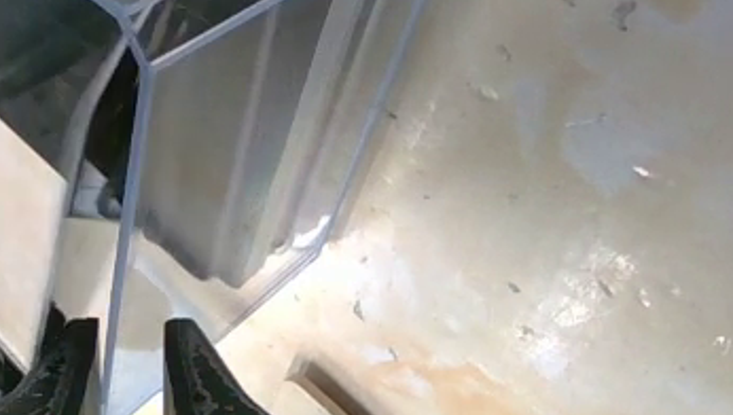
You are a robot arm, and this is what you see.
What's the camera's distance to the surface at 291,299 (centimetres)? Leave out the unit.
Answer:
20.9
